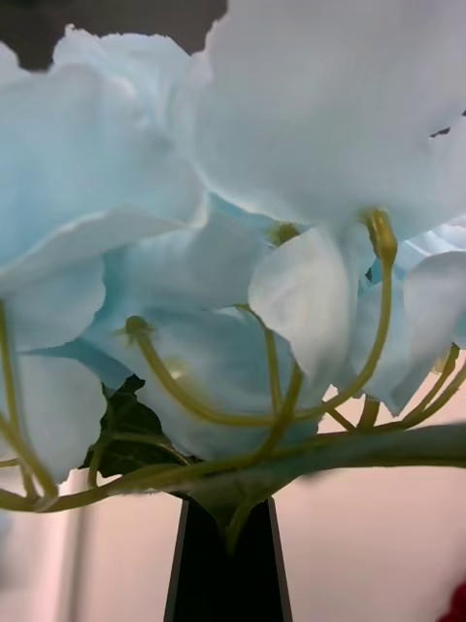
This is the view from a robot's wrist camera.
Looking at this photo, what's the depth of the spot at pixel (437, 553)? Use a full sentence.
Relative to the camera, the spot at pixel (437, 553) sits at a depth of 371 millimetres.

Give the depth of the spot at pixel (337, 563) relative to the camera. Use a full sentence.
The estimated depth of the spot at pixel (337, 563) from the camera is 358 millimetres.

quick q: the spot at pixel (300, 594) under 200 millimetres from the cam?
Nope

